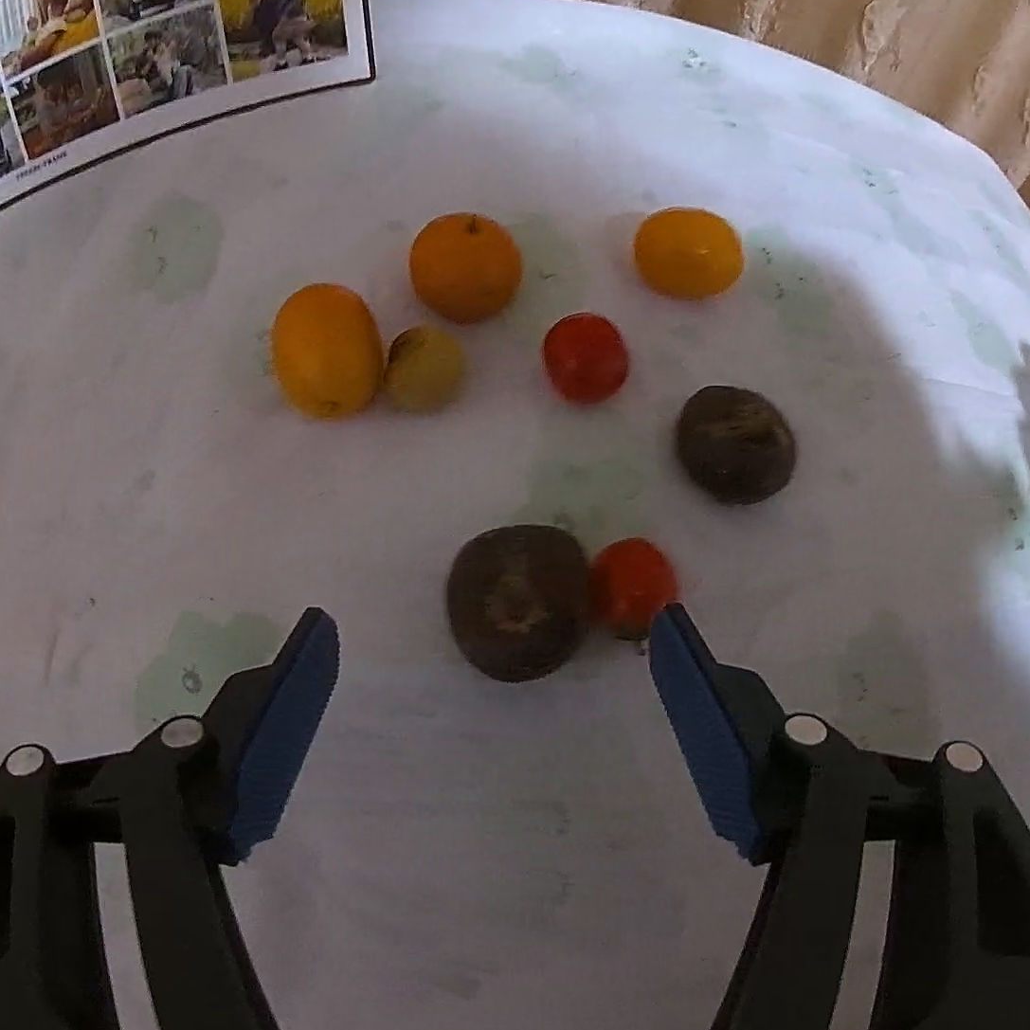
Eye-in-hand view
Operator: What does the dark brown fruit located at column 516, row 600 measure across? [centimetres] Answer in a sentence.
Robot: Edge to edge, the dark brown fruit located at column 516, row 600 spans 3.8 centimetres.
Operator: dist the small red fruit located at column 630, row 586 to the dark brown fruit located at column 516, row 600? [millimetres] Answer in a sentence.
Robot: Measured point to point, the small red fruit located at column 630, row 586 and the dark brown fruit located at column 516, row 600 are 32 millimetres apart.
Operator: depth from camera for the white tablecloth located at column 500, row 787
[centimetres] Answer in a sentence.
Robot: The depth of the white tablecloth located at column 500, row 787 is 14.1 centimetres.
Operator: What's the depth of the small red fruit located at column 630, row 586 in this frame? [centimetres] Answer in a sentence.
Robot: From where the picture was taken, the small red fruit located at column 630, row 586 is about 14.8 centimetres away.
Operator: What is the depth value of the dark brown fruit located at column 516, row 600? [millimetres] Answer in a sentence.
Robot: From where the picture was taken, the dark brown fruit located at column 516, row 600 is about 140 millimetres away.
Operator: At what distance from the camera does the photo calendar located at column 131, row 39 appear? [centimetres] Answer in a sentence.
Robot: Along the camera's viewing axis, the photo calendar located at column 131, row 39 is 20.2 centimetres out.
